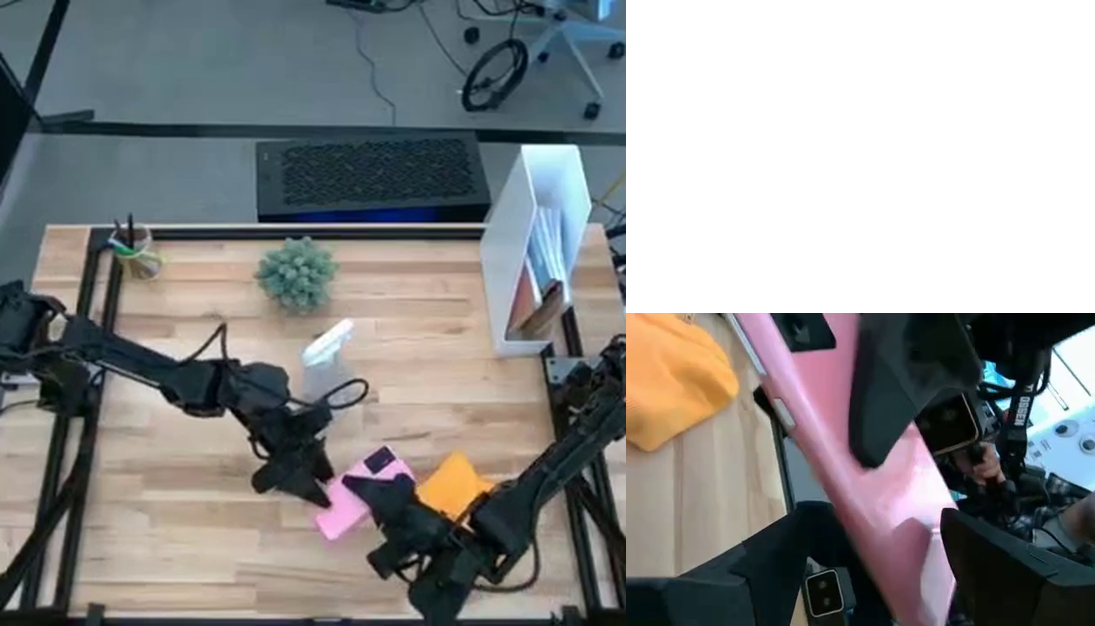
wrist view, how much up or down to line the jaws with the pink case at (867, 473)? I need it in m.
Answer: Up: 0.02 m
